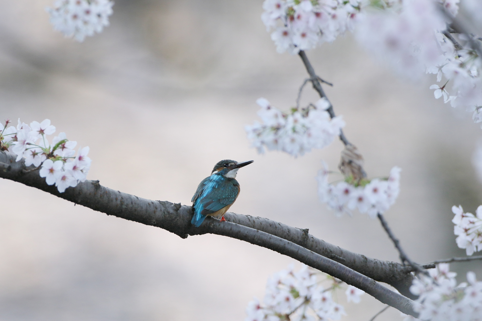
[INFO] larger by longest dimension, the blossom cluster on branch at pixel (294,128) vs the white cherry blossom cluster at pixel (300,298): white cherry blossom cluster
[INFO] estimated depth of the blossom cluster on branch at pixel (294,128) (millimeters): 787
